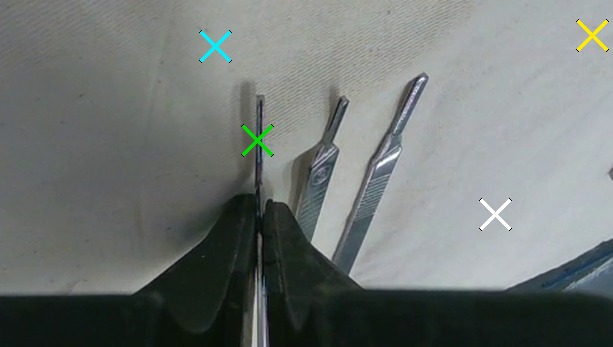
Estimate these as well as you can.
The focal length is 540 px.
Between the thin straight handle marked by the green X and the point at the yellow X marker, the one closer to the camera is the thin straight handle marked by the green X.
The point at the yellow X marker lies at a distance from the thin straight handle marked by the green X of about 11.8 centimetres.
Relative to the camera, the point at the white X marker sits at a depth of 26.2 centimetres.
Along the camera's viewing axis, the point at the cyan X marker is 9.9 centimetres out.
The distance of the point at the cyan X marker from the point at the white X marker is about 19.9 centimetres.
